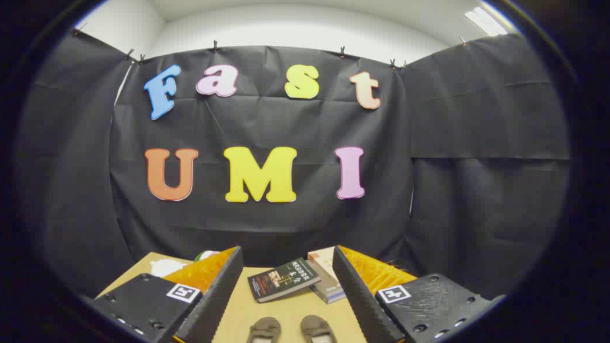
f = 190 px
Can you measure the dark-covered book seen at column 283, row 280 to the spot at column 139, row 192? 0.934m.
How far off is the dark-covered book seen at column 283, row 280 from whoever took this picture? 0.586m.
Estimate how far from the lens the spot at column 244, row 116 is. 0.907m.
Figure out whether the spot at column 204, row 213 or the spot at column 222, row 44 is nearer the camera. The spot at column 204, row 213.
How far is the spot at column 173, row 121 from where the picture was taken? 0.817m.
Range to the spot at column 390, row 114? 1.063m.
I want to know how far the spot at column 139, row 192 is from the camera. 0.738m.
